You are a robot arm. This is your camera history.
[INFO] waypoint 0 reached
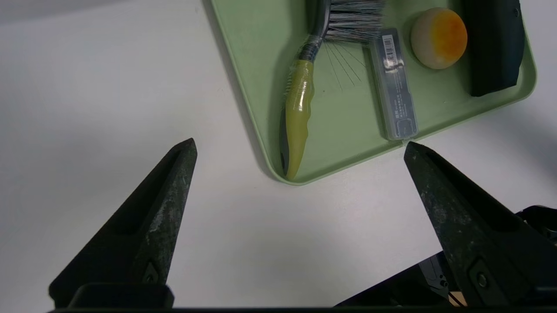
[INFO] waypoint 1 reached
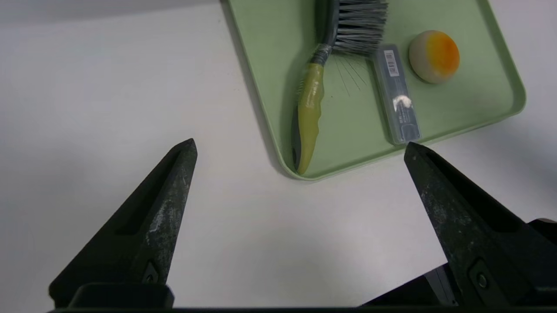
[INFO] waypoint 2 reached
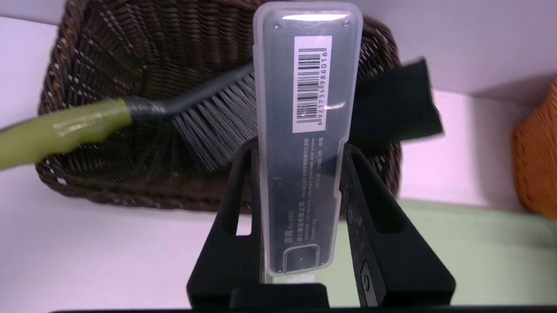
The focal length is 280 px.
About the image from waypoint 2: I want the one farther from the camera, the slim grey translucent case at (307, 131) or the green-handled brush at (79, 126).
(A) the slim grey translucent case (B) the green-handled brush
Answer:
(B)
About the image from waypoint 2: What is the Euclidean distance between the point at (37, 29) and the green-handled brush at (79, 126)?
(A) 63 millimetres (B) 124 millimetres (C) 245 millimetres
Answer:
(C)
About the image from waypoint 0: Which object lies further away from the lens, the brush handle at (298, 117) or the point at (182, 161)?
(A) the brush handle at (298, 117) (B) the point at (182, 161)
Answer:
(A)
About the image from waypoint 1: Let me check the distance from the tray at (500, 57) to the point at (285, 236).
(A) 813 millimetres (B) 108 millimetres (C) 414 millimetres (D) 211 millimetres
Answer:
(C)
